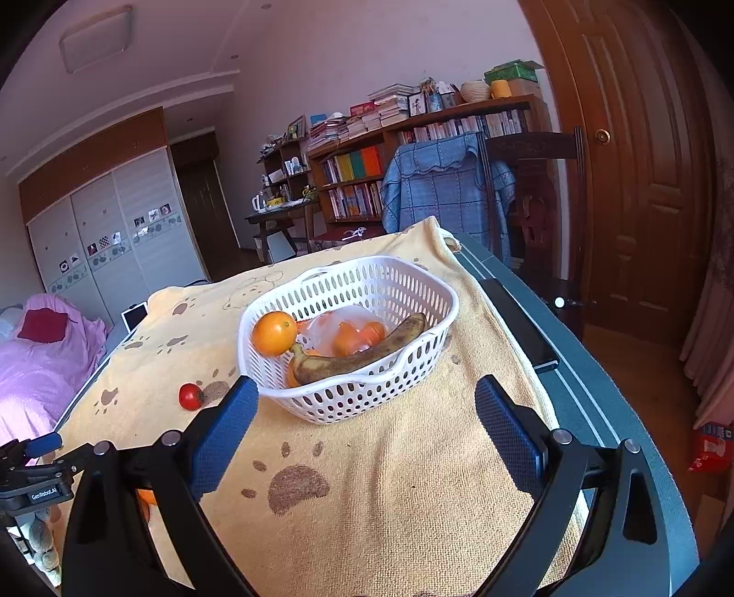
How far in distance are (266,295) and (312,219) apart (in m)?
1.933

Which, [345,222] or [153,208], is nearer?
[345,222]

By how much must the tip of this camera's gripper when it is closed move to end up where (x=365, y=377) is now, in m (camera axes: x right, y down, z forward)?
(0.000, 0.004, 0.019)

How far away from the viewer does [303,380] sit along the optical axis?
191 millimetres

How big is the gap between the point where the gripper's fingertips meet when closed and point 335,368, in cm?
6.2

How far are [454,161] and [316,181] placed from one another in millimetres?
1282

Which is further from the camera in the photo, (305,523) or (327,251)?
(327,251)

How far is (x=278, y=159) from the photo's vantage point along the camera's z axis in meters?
2.561

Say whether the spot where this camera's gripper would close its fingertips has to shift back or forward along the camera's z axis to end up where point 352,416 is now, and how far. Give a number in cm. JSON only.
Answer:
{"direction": "forward", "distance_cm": 7.1}

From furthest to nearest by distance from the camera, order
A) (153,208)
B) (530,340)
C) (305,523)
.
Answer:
(153,208)
(530,340)
(305,523)

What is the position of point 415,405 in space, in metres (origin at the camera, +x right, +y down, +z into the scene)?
(0.040, 0.082, 0.209)

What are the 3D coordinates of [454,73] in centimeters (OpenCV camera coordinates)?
(46.9, -117.7, 105.6)

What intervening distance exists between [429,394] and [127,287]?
13.035ft

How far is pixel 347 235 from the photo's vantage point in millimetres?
1646

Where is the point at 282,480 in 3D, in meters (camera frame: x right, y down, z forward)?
(-0.058, 0.129, 0.168)

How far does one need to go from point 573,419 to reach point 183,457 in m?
0.232

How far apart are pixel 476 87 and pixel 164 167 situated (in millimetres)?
3622

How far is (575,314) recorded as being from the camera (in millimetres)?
640

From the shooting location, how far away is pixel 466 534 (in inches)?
4.33

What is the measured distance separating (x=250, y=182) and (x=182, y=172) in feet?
6.494

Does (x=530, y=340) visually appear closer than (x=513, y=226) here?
Yes

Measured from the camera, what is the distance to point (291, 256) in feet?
10.678

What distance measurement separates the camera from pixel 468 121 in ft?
3.377

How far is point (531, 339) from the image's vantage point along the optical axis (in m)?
0.231

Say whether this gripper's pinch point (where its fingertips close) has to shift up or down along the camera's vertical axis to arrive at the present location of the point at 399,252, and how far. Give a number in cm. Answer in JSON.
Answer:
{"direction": "up", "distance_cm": 11.6}

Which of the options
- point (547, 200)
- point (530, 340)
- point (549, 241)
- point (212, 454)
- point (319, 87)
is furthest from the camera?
point (319, 87)

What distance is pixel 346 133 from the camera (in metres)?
1.539
